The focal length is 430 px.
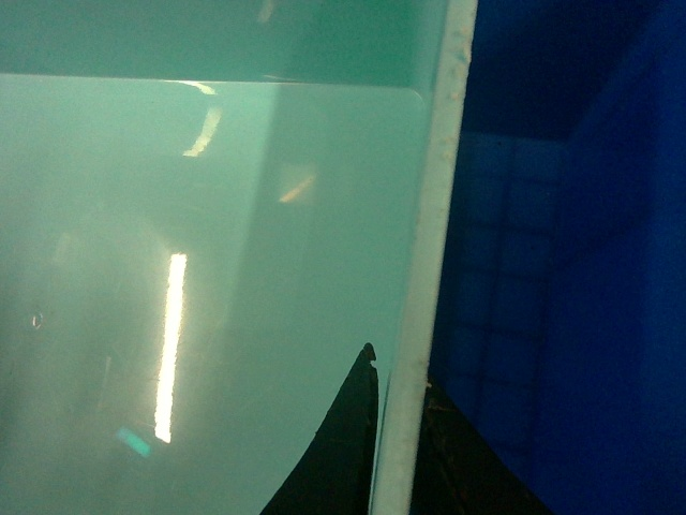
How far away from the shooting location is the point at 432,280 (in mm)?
74

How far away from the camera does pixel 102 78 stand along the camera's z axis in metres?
0.181

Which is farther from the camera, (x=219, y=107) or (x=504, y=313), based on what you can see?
(x=504, y=313)

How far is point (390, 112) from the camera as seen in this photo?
16.3 cm

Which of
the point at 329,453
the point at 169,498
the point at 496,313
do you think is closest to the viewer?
the point at 329,453

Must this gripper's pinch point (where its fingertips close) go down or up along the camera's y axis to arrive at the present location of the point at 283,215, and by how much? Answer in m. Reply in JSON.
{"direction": "up", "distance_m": 0.042}

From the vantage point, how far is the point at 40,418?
0.542 ft

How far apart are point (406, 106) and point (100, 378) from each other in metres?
0.158

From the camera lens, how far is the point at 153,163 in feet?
0.563

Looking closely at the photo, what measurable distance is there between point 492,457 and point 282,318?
102mm

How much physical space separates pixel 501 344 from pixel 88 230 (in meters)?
0.212

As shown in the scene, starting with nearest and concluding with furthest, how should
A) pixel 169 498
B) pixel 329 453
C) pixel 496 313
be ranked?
pixel 329 453 → pixel 169 498 → pixel 496 313

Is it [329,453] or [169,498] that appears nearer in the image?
[329,453]

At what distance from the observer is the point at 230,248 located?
6.44 inches

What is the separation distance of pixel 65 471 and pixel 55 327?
0.180 feet

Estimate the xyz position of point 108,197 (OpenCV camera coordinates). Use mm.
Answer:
(-97, -28, 172)

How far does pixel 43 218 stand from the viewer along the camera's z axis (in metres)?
0.175

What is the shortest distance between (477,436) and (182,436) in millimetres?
121

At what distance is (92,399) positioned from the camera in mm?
163

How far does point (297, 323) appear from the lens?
6.22 inches

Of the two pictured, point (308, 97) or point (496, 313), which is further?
point (496, 313)

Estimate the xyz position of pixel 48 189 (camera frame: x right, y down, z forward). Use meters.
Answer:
(-0.124, -0.032, 0.176)

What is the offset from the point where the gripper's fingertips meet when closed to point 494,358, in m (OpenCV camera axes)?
(0.073, 0.029, 0.141)

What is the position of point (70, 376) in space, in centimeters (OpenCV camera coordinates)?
(-10.8, 4.3, 16.5)

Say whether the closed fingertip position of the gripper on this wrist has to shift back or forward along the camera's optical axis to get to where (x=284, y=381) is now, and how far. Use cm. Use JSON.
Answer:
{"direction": "forward", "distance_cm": 5.5}

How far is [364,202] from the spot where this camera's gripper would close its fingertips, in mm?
79
